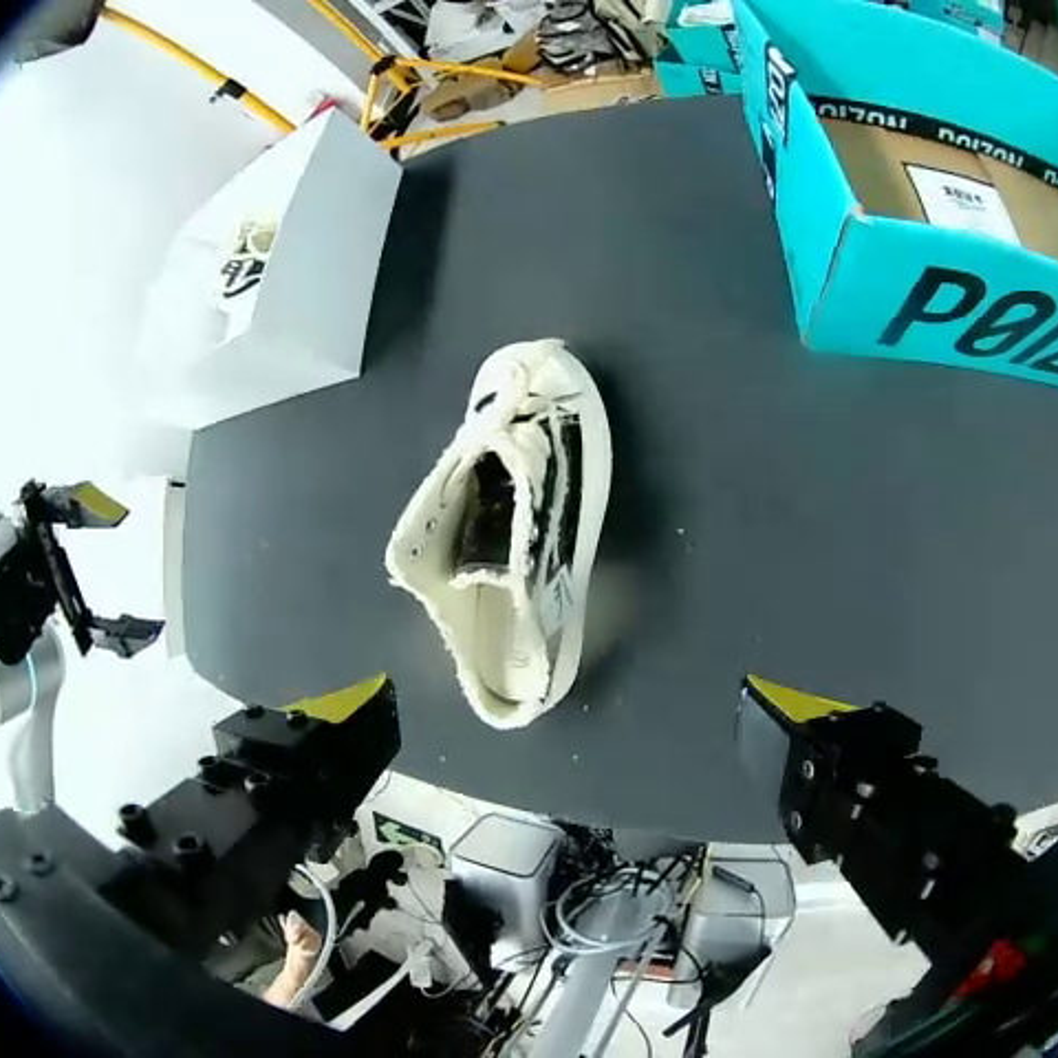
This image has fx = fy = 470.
If the shoebox seen at (889,274) swapped spots with whatever lies at the centre of the frame, would the centre item head right or left?
Right

Scrolling through this picture from its upper end, which of the shoebox seen at (889,274) or the shoe seen at (492,545) do you come across first?
The shoebox

Using screen coordinates where y increases downward, is the dy needed to move a cursor from the shoe seen at (492,545) to the shoebox seen at (889,274) positive or negative?
Negative

Splitting the image down the middle, would the right piece hold less or more of the shoebox seen at (889,274) than the left piece?
More

If the shoebox seen at (889,274) and the shoe seen at (492,545) were slid sideways until both sat on one line of sight from the camera, which would block the view of the other, the shoebox seen at (889,274) or the shoe seen at (492,545)?
The shoebox

